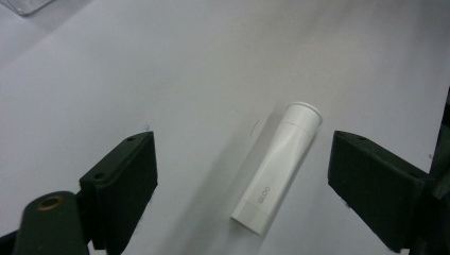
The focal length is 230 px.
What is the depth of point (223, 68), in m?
0.196
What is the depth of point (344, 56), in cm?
21.2
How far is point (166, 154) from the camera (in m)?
0.161
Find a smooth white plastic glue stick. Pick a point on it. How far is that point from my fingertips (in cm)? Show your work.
Where the fingertips would meet: at (244, 143), depth ≈ 11.4 cm
Smooth white plastic glue stick: at (300, 122), depth ≈ 15.1 cm
Forward = object depth - fingertip depth = 15.1 - 11.4 = 3.7 cm
Right of the fingertips ≈ 4.0 cm
Down from the fingertips ≈ -1.1 cm
Distance = √(forward² + right² + down²) = √(3.7² + 4.0² + (-1.1)²) = 5.6 cm
